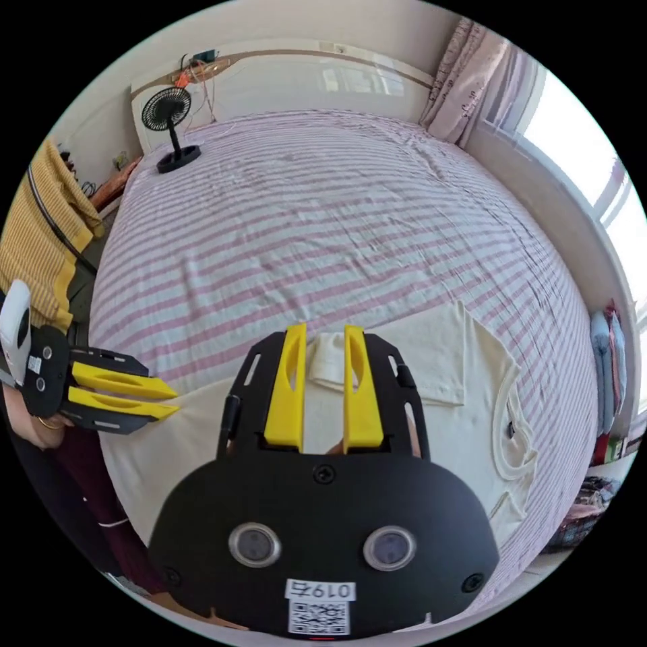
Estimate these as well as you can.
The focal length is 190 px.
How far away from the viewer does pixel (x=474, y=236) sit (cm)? 41.3 cm
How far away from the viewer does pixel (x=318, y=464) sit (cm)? 4.7 cm
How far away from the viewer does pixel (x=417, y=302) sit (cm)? 30.8 cm
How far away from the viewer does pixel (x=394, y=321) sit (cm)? 27.0 cm
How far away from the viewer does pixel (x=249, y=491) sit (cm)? 3.8 cm
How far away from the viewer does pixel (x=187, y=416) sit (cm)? 19.3 cm
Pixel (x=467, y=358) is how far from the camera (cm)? 26.3 cm
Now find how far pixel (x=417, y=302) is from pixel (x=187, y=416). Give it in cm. 39.4 cm
